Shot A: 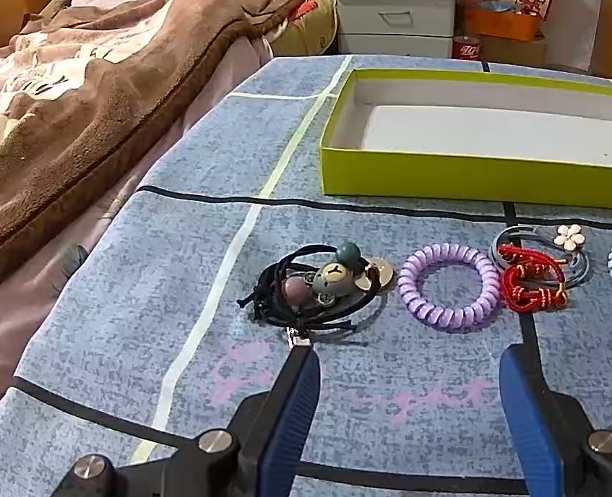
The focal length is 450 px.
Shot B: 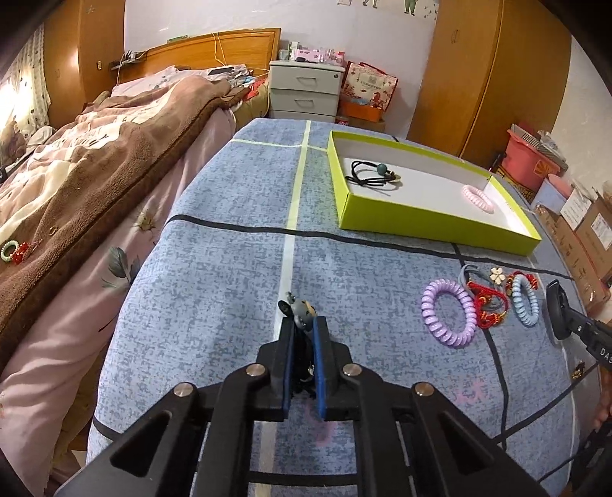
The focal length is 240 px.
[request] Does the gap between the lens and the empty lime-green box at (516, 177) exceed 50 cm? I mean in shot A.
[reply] nope
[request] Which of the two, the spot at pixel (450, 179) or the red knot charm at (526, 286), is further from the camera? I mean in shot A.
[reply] the spot at pixel (450, 179)
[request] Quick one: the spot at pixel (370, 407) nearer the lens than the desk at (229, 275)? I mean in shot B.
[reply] yep
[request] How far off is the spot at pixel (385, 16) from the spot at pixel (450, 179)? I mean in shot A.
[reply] 125.1 cm
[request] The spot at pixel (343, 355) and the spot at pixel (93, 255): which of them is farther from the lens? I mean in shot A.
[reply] the spot at pixel (93, 255)
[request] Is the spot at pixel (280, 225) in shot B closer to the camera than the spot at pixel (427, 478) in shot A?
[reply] nope
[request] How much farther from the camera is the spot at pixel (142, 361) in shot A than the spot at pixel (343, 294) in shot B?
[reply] 5.0 cm
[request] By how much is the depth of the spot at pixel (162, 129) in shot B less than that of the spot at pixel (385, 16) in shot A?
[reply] 81.3 cm
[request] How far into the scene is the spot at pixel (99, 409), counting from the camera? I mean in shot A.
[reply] 18.1 cm
